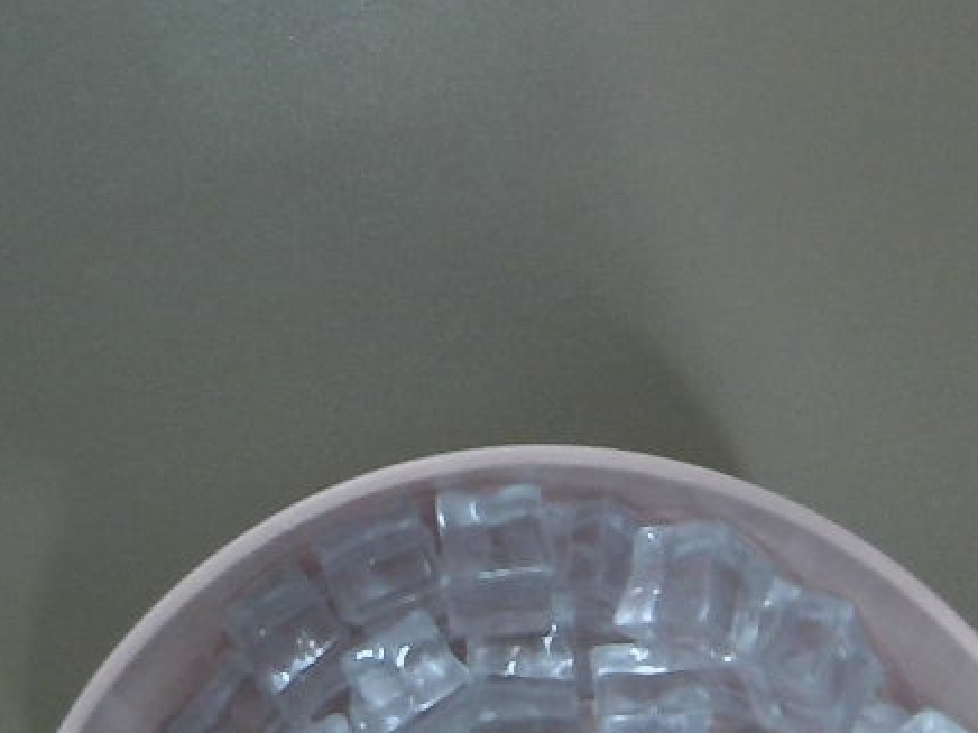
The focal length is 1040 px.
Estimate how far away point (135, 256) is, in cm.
29.2
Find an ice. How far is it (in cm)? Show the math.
Position in the image: (499, 572)
Edge pixels: (443, 565), (550, 557)
Size in the image = √((550 - 443)² + (565 - 557)²) = 107 px
Physical size ≈ 2.2 cm
Distance from the camera = focal length · physical size / size in the image = 1040 · 2.2 / 107 = 21.4 cm
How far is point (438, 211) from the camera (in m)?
0.289
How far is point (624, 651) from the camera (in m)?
0.216
